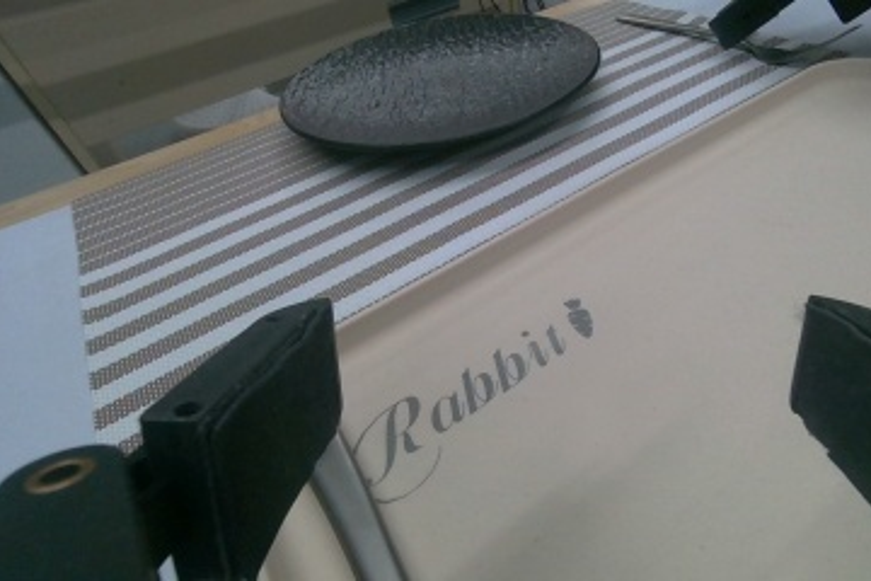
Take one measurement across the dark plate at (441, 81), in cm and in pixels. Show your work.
Real span ≈ 20.0 cm
Edge pixels: (284, 115), (599, 48)
Span in the image = √((599 − 284)² + (115 − 48)²) = 322 px
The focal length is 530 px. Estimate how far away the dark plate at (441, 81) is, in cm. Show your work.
Distance from the camera = focal length × real span / span in the image = 530 × 20.0 / 322 = 32.9 cm
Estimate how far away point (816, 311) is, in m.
0.088
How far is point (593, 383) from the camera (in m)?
0.175
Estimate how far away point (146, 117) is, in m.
1.184
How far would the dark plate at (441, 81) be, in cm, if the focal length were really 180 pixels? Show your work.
Distance from the camera = focal length × real span / span in the image = 180 × 20.0 / 322 = 11.2 cm
